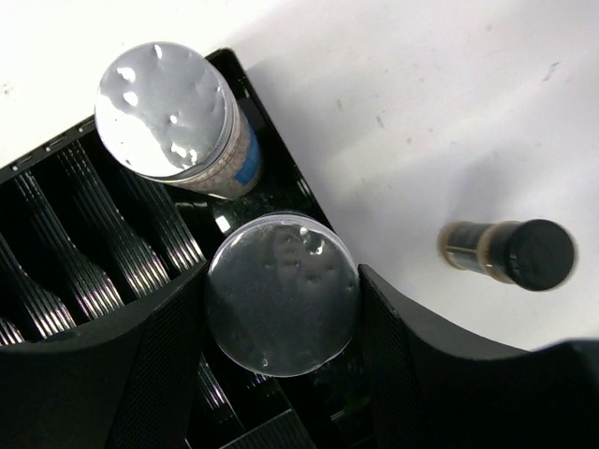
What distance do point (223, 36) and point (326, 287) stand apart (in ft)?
0.842

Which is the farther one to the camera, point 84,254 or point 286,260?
point 84,254

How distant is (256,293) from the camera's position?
12.5 centimetres

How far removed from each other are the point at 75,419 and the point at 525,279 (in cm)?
21.2

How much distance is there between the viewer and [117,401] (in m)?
0.073

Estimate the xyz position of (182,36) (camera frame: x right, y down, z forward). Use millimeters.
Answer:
(-94, -156, 297)

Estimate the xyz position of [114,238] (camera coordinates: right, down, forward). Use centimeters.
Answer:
(-14.7, 1.0, 29.1)

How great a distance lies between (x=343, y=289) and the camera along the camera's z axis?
0.126 meters

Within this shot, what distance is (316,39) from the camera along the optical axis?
297 millimetres

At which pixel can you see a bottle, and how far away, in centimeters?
(282,293), 12.5 centimeters

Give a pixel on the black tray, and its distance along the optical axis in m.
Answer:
(56, 215), 0.288 m

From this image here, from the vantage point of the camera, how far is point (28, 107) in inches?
11.76

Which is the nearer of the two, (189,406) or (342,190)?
(189,406)

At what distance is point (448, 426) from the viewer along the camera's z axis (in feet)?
0.205

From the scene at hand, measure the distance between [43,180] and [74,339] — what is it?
0.253 m

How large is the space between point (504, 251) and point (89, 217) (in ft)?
0.968

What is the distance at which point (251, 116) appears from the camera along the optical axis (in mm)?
275

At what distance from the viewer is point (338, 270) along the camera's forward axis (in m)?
0.125
